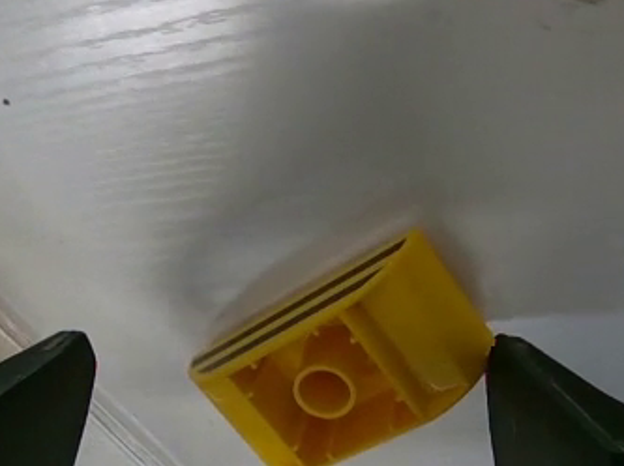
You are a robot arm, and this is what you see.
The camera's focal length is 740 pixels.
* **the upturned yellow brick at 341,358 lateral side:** Right
